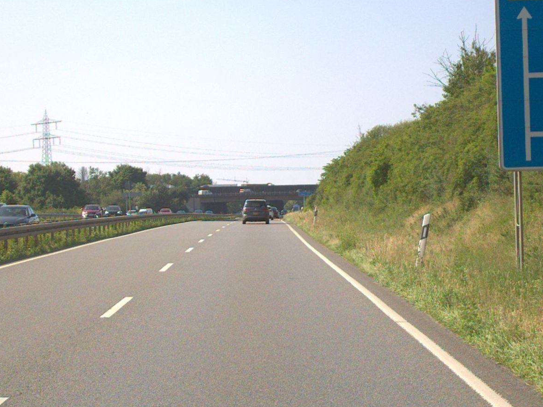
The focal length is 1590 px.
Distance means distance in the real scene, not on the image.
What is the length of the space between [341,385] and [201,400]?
1.44 meters

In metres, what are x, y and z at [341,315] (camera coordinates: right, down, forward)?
(0.89, 1.41, 20.16)

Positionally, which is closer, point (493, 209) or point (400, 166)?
point (493, 209)

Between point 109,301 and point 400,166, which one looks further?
point 400,166

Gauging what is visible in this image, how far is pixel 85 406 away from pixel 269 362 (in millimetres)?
3309

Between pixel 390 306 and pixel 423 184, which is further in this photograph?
pixel 423 184

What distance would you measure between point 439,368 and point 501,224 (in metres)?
26.7

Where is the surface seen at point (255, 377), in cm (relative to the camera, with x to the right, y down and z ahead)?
(-14, 144, 1319)

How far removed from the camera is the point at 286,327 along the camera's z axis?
59.2 ft

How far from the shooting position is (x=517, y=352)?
1450 centimetres

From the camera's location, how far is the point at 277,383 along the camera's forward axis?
1278 centimetres

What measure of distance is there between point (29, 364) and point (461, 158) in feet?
120

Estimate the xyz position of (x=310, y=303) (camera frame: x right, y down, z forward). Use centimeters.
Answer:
(54, 139, 2209)

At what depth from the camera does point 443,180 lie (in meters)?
59.0

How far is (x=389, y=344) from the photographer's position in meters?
16.0

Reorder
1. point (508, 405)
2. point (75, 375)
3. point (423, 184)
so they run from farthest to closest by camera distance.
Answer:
point (423, 184) > point (75, 375) > point (508, 405)

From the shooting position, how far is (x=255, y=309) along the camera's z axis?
21169 millimetres

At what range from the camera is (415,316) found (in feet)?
63.6

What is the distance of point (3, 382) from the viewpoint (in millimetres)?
12693

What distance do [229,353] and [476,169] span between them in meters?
33.0

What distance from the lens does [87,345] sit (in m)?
15.8

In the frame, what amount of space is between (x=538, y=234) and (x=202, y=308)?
1333cm

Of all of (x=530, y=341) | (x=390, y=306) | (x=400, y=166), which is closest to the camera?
(x=530, y=341)
